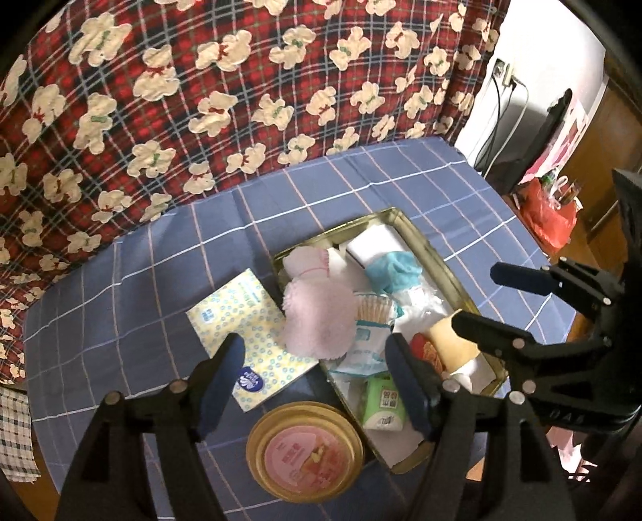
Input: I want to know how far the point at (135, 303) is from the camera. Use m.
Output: around 0.295 meters
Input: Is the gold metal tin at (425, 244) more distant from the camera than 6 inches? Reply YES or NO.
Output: YES
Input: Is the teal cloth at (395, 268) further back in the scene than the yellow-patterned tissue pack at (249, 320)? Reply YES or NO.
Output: YES
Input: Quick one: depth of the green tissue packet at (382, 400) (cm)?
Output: around 22.1 centimeters
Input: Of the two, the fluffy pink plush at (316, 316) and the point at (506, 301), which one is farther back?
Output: the point at (506, 301)
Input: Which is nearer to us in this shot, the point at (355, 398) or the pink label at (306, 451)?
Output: the pink label at (306, 451)
